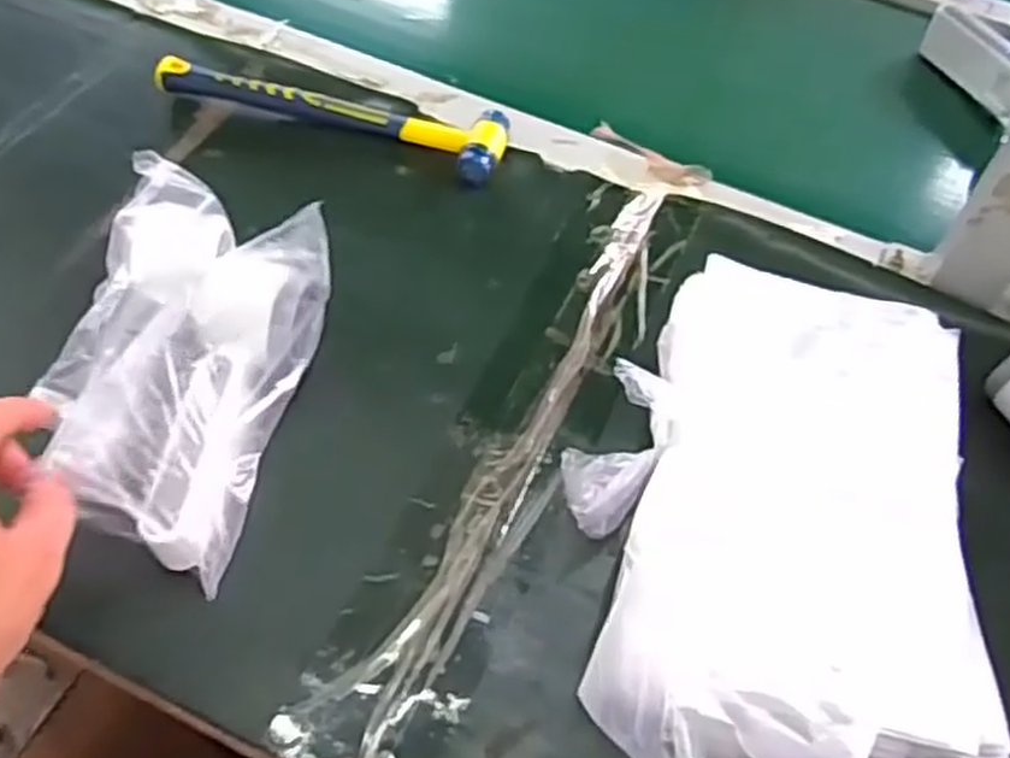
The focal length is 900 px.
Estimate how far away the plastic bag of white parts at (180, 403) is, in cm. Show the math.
Endpoints: (315, 204), (166, 568)
True size ~ 20.2 cm
Size in the image = sqrt((315 - 166)**2 + (568 - 204)**2) = 393 px
Distance from the camera = focal length * true size / size in the image = 900 * 20.2 / 393 = 46.3 cm
